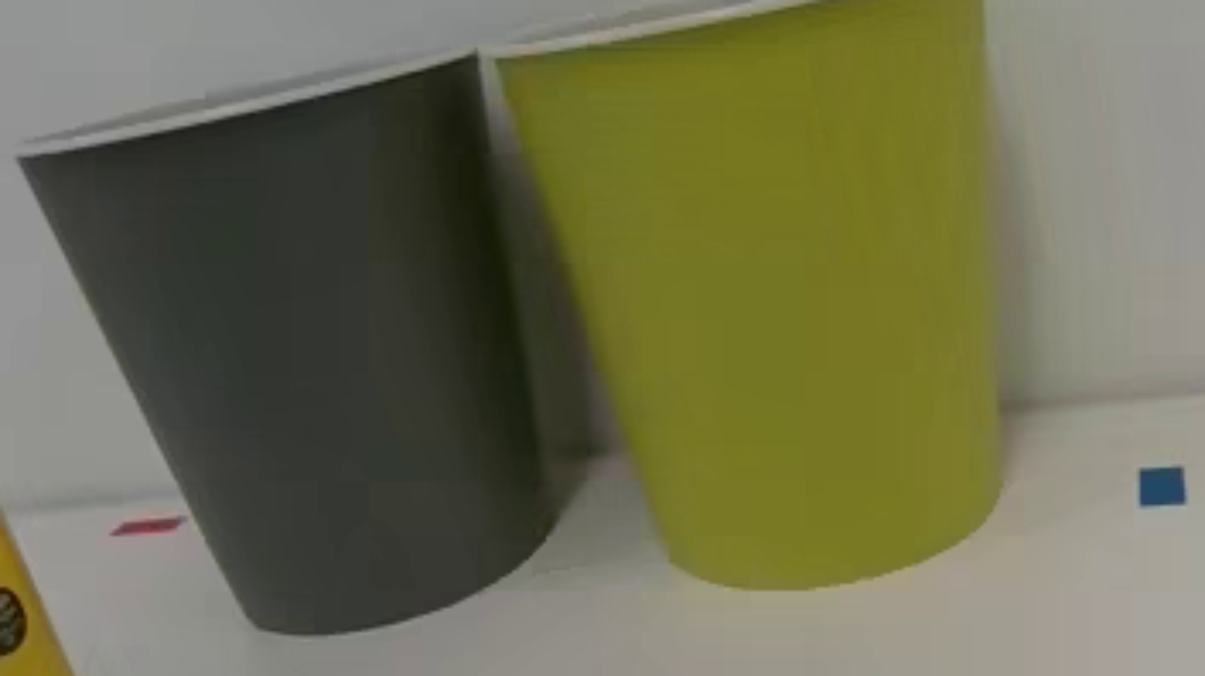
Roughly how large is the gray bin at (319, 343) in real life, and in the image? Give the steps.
Real size ≈ 23.8 cm
Edges: (246, 94), (416, 617)
Size in pixels = √((416 - 246)² + (617 - 94)²) = 550 px
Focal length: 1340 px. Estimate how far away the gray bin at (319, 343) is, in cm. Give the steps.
Depth = focal length × real size / size in pixels = 1340 × 23.8 / 550 = 58.0 cm
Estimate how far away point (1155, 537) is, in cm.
54.7
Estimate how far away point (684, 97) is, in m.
0.47
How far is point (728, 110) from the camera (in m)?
0.47
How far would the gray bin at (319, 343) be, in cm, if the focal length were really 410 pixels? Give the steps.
Depth = focal length × real size / size in pixels = 410 × 23.8 / 550 = 17.7 cm
